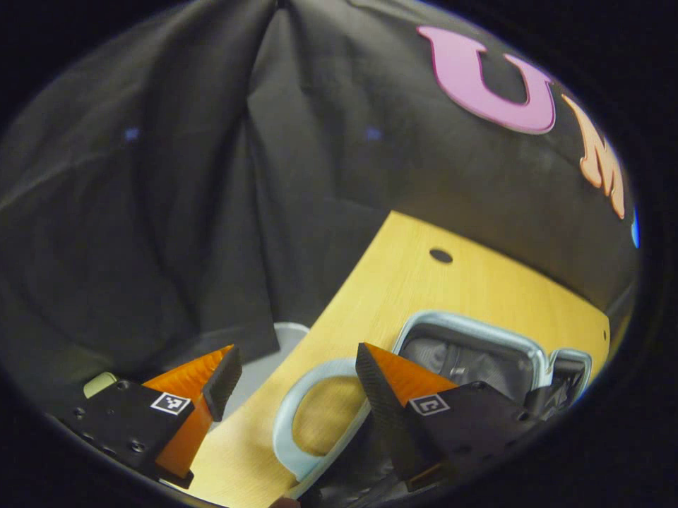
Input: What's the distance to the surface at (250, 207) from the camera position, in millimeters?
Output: 520 millimeters
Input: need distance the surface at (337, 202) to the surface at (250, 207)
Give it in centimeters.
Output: 21.9 centimeters
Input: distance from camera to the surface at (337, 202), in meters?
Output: 0.558 meters
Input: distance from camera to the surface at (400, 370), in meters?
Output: 0.106 meters
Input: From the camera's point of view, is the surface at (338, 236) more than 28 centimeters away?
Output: yes
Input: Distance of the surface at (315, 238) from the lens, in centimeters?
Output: 63.0 centimeters
